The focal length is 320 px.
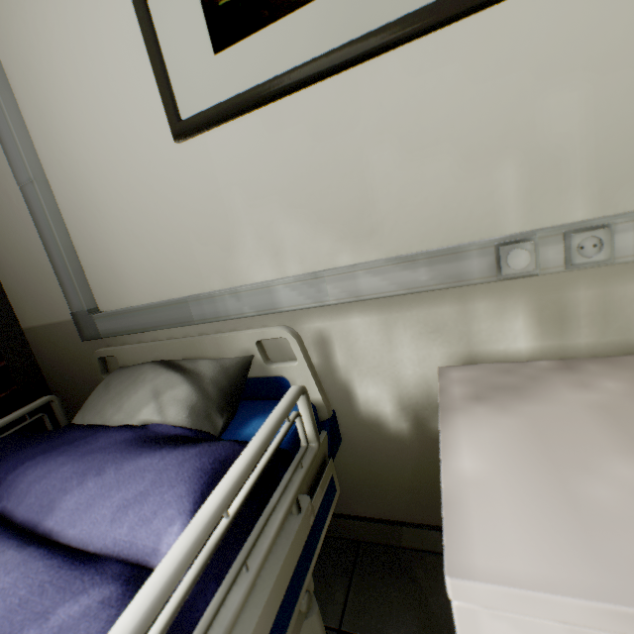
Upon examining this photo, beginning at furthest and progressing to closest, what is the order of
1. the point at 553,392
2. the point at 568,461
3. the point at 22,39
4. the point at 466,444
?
the point at 22,39 > the point at 553,392 > the point at 466,444 > the point at 568,461

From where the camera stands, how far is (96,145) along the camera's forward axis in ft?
3.52

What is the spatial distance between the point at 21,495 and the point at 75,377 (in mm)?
928

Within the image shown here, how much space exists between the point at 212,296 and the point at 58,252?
70cm

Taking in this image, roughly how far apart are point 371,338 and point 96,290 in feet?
3.69

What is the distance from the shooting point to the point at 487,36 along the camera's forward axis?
660 mm

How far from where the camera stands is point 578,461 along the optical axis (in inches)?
18.5

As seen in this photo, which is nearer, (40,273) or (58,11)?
(58,11)

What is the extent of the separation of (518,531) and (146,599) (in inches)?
17.9

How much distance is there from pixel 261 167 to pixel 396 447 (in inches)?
37.5

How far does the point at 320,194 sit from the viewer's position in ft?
2.86

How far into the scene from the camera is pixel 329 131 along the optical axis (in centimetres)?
82

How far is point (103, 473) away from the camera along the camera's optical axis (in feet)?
2.18

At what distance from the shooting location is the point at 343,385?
1.03m

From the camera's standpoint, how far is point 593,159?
66 centimetres

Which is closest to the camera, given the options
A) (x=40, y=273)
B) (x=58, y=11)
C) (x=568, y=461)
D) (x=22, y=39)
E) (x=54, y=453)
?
(x=568, y=461)

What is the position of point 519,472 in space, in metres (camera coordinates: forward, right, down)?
(0.47, 0.30, 0.23)

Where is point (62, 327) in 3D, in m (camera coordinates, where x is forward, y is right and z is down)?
(1.43, -1.15, 0.05)

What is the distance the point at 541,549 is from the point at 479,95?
826mm

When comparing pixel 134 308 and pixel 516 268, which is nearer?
pixel 516 268

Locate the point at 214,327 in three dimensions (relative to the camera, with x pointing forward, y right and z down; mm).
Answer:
(1135, -367, 37)

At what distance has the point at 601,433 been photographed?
510 millimetres

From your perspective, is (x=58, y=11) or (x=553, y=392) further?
(x=58, y=11)
